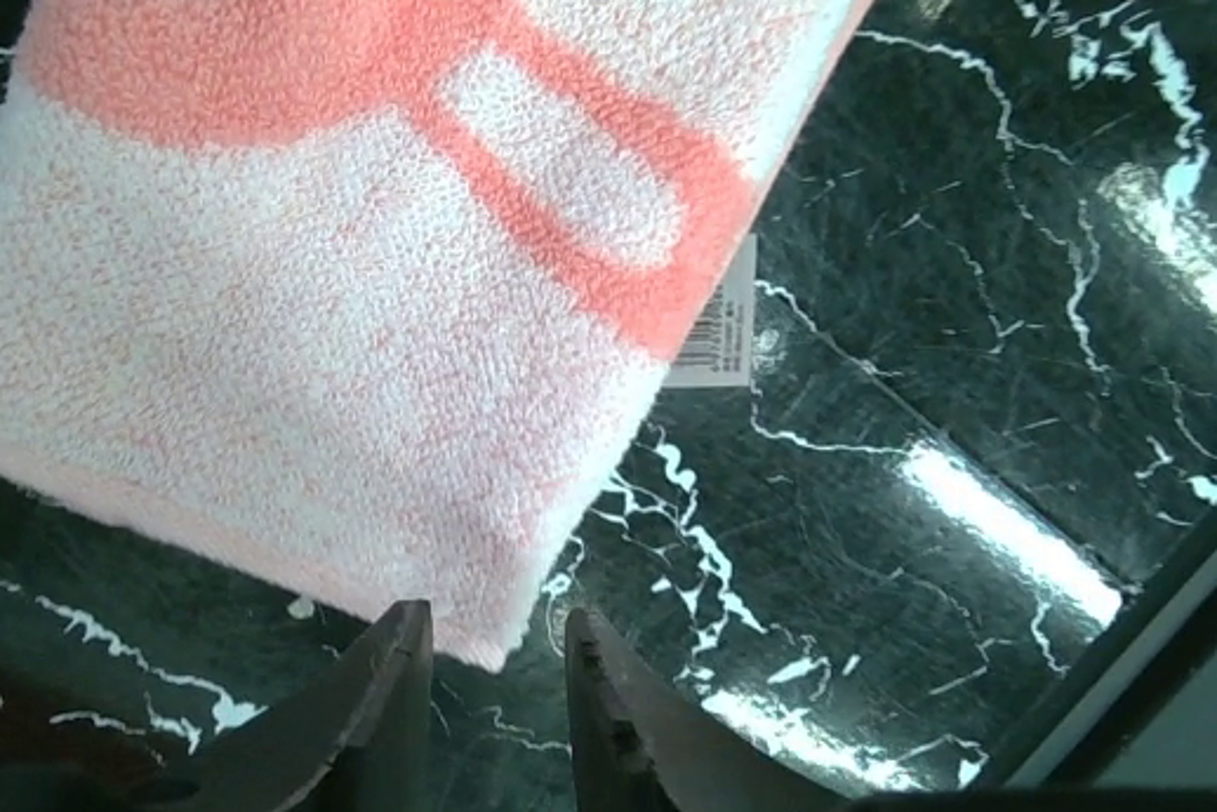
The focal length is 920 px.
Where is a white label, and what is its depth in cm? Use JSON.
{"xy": [712, 358], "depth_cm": 20.0}
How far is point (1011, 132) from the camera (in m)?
0.195
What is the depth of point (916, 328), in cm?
20.8
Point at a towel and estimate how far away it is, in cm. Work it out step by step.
Position in the image: (351, 234)
Edges: (20, 46), (699, 307)
Span in pixels = sqrt((699 - 20)**2 + (307 - 46)**2) = 727 px
Actual span ~ 11.3 cm
Distance = focal length * actual span / span in pixels = 920 * 11.3 / 727 = 14.3 cm
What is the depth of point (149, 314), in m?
0.147
